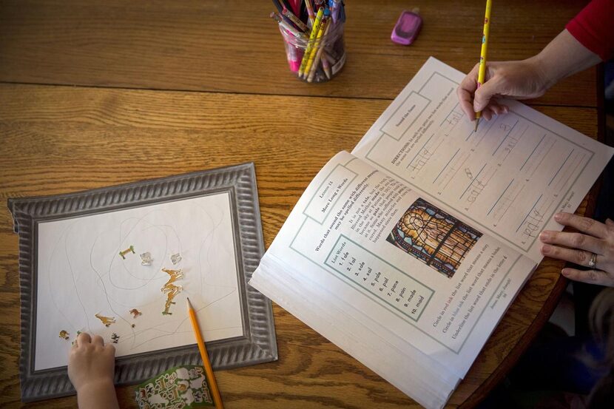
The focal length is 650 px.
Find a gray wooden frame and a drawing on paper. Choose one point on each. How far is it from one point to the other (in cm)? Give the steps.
Gray wooden frame: at (146, 196), depth ~ 84.1 cm
Drawing on paper: at (138, 278), depth ~ 80.3 cm
Difference across the image ~ 10.2 cm
Depth difference = 84.1 - 80.3 = 3.8 cm
Total distance = sqrt(difference across the image**2 + depth difference**2) = sqrt(10.2**2 + 3.8**2) = 10.9 cm
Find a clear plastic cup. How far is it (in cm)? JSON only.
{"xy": [317, 53], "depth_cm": 84.3}
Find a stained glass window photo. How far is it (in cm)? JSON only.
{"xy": [433, 237], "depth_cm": 75.5}
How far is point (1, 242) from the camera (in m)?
0.838
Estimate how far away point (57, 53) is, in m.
0.930
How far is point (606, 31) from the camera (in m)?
0.806
